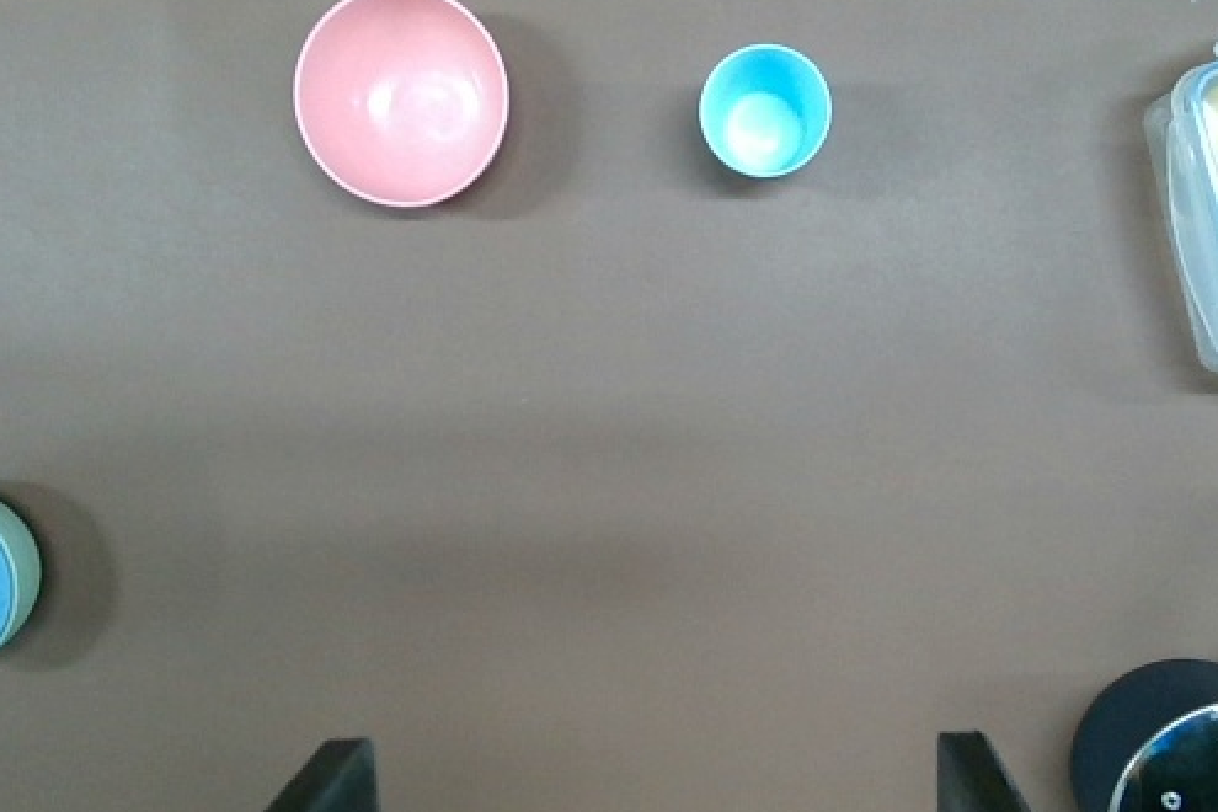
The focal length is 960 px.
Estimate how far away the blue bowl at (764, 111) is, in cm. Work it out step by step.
Physical size ~ 8.1 cm
Edges: (700, 111), (830, 111)
Apparent size = 830 - 700 = 130 px
Depth = focal length * physical size / apparent size = 960 * 8.1 / 130 = 59.8 cm
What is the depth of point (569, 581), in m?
0.675
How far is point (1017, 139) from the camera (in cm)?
63.3
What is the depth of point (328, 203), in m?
0.650
